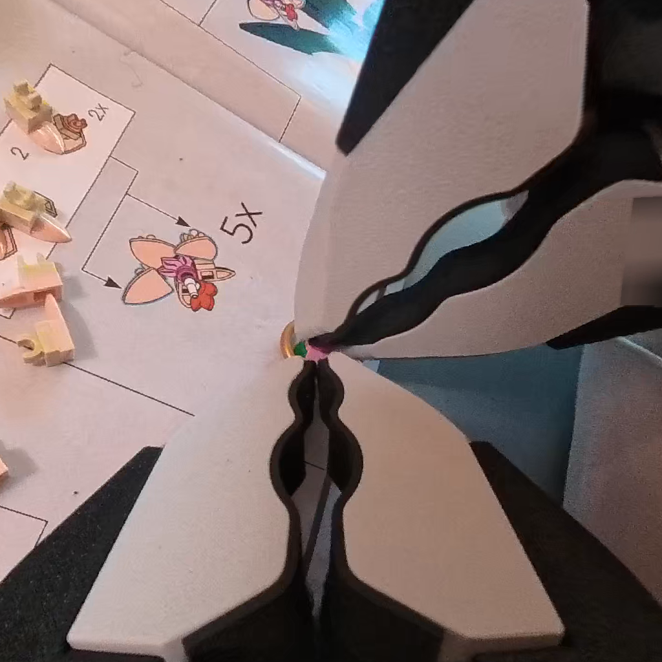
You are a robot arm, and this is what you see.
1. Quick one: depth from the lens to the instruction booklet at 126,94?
Somewhere near 16.5cm.
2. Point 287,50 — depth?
Around 20.5cm.
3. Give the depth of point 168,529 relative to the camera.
7.5cm, roughly.
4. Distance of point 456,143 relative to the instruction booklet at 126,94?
Approximately 11.4cm.
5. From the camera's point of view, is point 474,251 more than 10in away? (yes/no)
No
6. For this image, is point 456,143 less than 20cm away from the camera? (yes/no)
Yes
